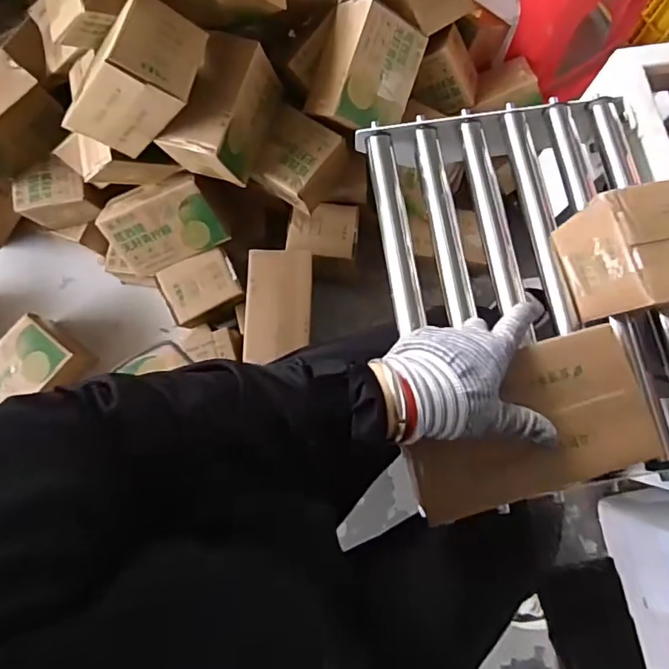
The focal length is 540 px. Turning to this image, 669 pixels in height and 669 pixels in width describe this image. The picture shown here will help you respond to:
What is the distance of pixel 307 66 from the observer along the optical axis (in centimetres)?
78.9

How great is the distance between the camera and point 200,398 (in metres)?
0.326

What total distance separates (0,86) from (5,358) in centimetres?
45.9

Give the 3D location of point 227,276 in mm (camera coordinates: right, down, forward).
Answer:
(-180, -109, 931)

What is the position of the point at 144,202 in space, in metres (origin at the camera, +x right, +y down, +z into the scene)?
(-0.305, -0.221, 0.867)

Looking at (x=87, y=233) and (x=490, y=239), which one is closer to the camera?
(x=490, y=239)

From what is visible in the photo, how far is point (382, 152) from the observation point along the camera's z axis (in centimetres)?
57.2

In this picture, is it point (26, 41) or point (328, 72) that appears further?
point (26, 41)

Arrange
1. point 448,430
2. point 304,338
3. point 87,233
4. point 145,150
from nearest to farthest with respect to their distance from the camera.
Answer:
point 448,430 < point 145,150 < point 304,338 < point 87,233

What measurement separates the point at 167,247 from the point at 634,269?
72.0 cm

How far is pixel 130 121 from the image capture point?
0.679 m

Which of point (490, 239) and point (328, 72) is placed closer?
point (490, 239)

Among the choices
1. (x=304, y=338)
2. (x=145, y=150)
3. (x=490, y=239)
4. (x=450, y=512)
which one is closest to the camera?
(x=450, y=512)

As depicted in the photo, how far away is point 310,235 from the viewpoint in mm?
925

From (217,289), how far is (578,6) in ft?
2.515

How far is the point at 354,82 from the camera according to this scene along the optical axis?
73.4 cm

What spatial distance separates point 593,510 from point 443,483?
30.40 inches

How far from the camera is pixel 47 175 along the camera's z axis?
921 millimetres

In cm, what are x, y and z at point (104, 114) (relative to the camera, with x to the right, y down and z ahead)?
(-29.0, -28.3, 66.2)

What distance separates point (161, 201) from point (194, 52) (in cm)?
28.3

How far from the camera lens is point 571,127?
1.872 ft

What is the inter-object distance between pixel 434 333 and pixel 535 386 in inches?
3.45

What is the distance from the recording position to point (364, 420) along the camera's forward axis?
344 mm
